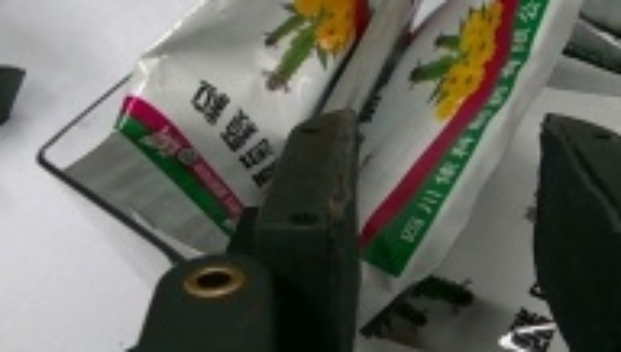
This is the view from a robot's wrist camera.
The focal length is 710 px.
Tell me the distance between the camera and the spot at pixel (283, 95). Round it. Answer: It's about 14 cm away.
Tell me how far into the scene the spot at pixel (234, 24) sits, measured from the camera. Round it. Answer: About 13 cm from the camera.
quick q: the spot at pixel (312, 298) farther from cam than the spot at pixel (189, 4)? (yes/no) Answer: No.
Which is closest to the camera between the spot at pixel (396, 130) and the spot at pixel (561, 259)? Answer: The spot at pixel (561, 259), by the look of it.
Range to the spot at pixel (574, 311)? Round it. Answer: 8 cm from the camera.
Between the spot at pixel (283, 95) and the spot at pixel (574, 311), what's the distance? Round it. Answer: About 8 cm, straight-line.
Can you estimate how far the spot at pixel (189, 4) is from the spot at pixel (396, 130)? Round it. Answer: Best guess: 19 cm.
